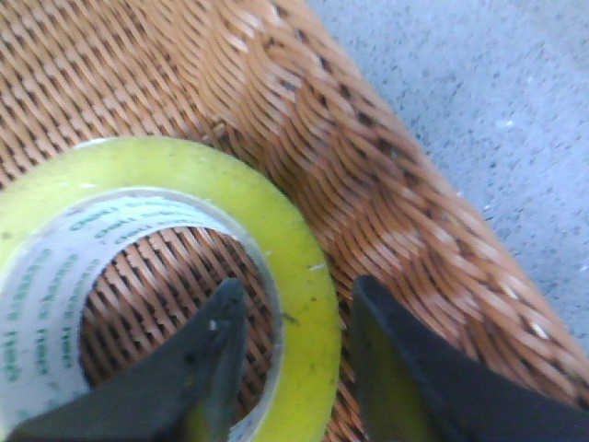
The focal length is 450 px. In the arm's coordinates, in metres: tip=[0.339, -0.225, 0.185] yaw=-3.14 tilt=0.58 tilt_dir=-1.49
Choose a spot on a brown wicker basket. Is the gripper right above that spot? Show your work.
Brown wicker basket: at (246, 77)
Going straight down, the gripper lands at: (293, 331)
Offset right in the picture ≈ -0.020 m
Offset up in the picture ≈ 0.084 m
Picture right, in the arm's axes = (cos(yaw), sin(yaw)) = (cos(-3.14), sin(-3.14)) = (-1.000, -0.002)
Picture up, in the arm's axes = (-sin(yaw), cos(yaw)) = (0.002, -1.000)
Move = offset right · picture right + offset up · picture up = -0.020 · (-1.000, -0.002) + 0.084 · (0.002, -1.000) = (0.020, -0.084) m
Target = tip + move = (0.339, -0.225) + (0.020, -0.084) = (0.359, -0.309) m
Length of the move = √(0.020² + (-0.084)²) = 0.086 m
Lined up (within 0.02 m)? 0.086 ≥ 0.02, so no
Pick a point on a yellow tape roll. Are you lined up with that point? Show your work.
Yellow tape roll: at (103, 195)
Going straight down, the gripper lands at: (293, 331)
Offset right in the picture ≈ -0.054 m
Offset up in the picture ≈ 0.035 m
Picture right, in the arm's axes = (cos(yaw), sin(yaw)) = (cos(-3.14), sin(-3.14)) = (-1.000, -0.002)
Picture up, in the arm's axes = (-sin(yaw), cos(yaw)) = (0.002, -1.000)
Move = offset right · picture right + offset up · picture up = -0.054 · (-1.000, -0.002) + 0.035 · (0.002, -1.000) = (0.054, -0.035) m
Target = tip + move = (0.339, -0.225) + (0.054, -0.035) = (0.393, -0.260) m
Length of the move = √(0.054² + (-0.035)²) = 0.064 m
Lined up (within 0.02 m)? 0.064 ≥ 0.02, so no
